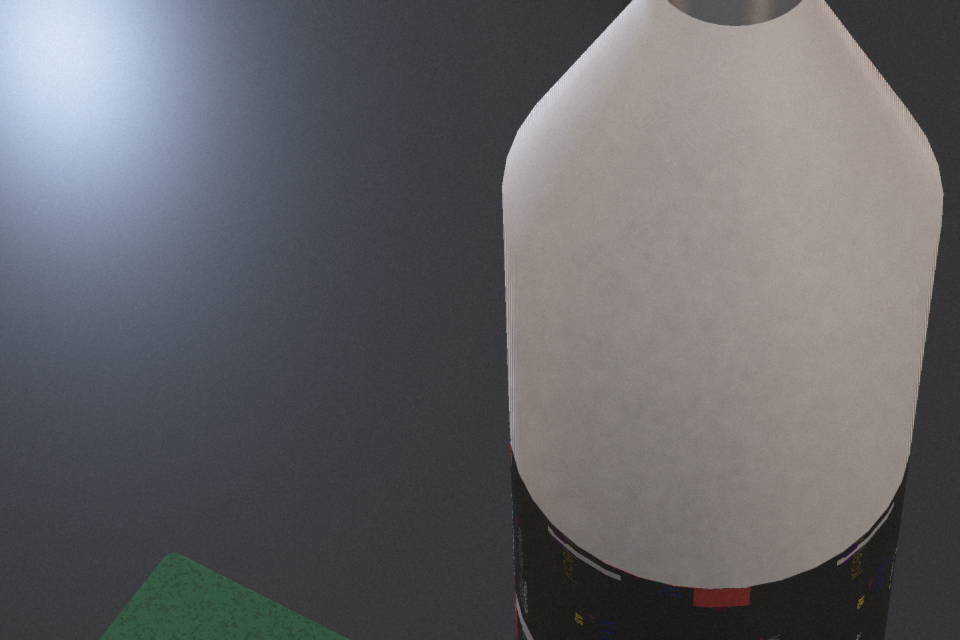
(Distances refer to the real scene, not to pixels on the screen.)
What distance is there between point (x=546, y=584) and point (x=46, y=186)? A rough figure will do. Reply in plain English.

Just about 304 millimeters.

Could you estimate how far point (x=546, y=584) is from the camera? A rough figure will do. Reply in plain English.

The camera is 688 millimeters from point (x=546, y=584).

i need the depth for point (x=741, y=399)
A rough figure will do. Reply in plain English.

Looks like 603 millimeters.

